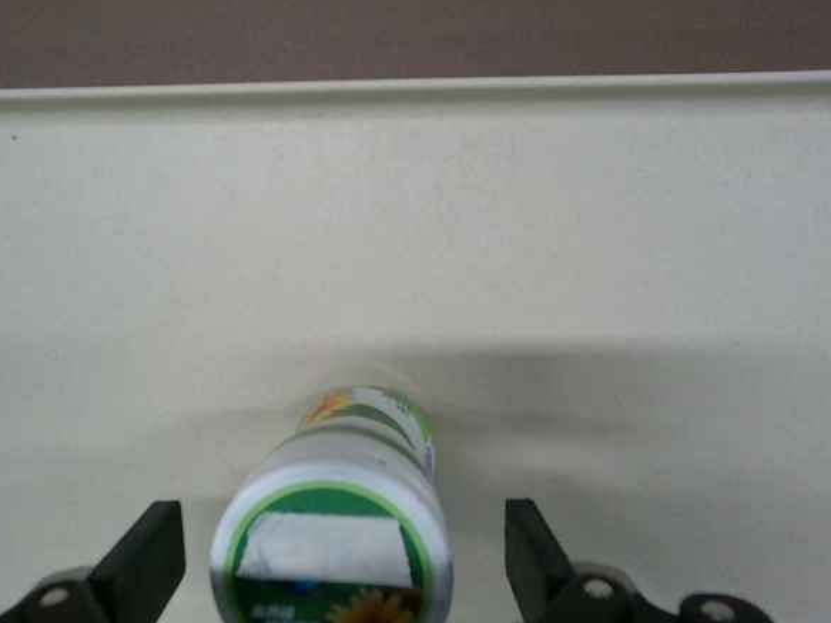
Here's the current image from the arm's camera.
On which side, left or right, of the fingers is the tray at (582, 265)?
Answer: Right, as far as I can tell.
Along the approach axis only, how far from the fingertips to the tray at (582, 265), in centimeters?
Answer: I'd say 4.8 centimeters.
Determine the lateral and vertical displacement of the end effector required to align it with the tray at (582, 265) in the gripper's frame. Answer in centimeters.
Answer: It's 8.0 centimeters to the right and 6.5 centimeters up in the gripper's frame.
